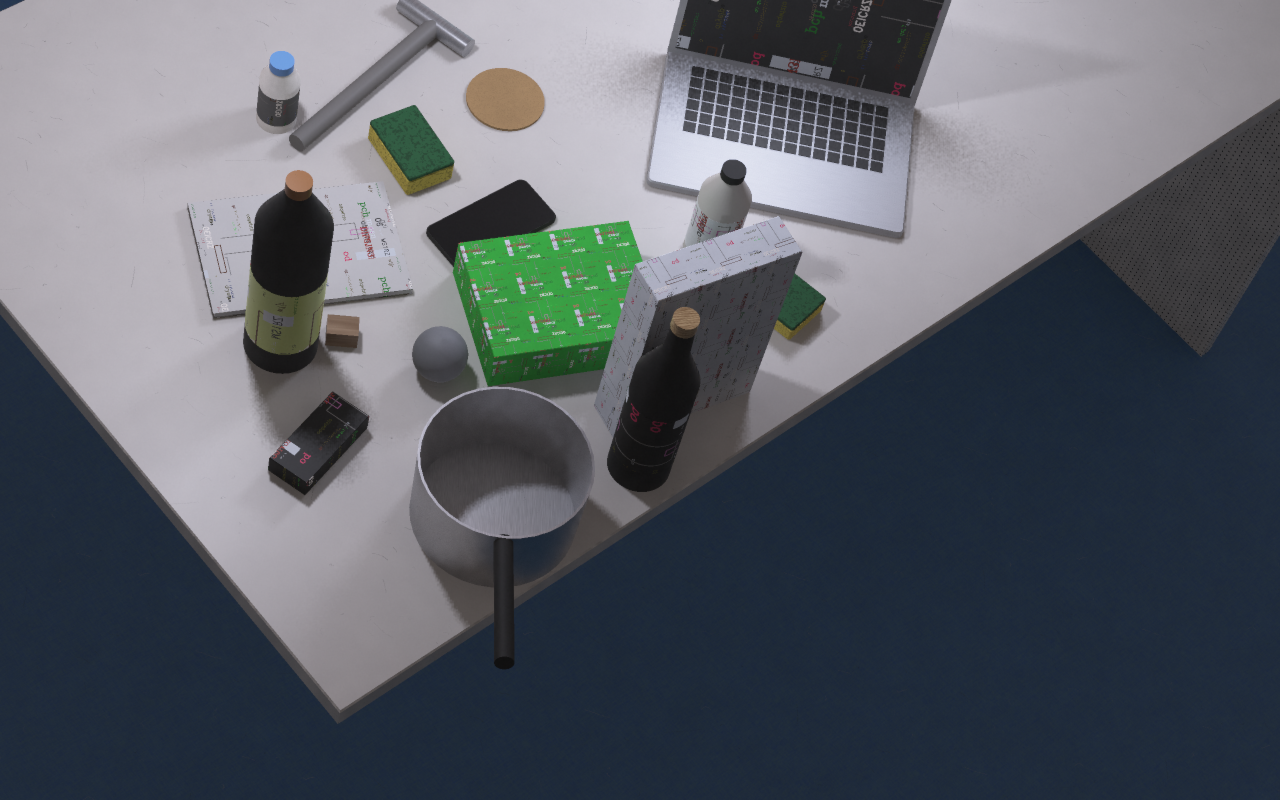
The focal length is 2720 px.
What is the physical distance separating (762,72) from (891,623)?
3.186ft

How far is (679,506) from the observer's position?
13.675 ft

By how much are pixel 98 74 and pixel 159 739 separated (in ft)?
3.193

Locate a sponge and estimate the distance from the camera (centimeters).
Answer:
[411, 149], 336.3 centimeters

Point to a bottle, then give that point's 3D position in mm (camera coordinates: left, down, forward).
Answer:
(656, 409), at (-18, 11, 3044)

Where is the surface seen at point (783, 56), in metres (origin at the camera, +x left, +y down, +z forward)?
(-0.187, -0.447, 3.544)

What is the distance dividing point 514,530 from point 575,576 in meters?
0.953

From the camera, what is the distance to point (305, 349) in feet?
10.391

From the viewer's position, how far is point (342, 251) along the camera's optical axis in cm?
328.9

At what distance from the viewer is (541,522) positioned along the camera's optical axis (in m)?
3.135

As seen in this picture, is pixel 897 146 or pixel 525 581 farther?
pixel 897 146

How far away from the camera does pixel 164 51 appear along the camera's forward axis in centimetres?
342.5

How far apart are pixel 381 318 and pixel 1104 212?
97.2cm

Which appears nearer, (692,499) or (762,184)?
(762,184)

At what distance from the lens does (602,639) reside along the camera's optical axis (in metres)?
4.016

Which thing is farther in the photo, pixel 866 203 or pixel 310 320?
pixel 866 203

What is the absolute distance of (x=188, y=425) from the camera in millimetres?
3129

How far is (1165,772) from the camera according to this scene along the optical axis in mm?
4059

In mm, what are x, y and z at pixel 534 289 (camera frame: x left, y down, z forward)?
(126, -132, 3244)
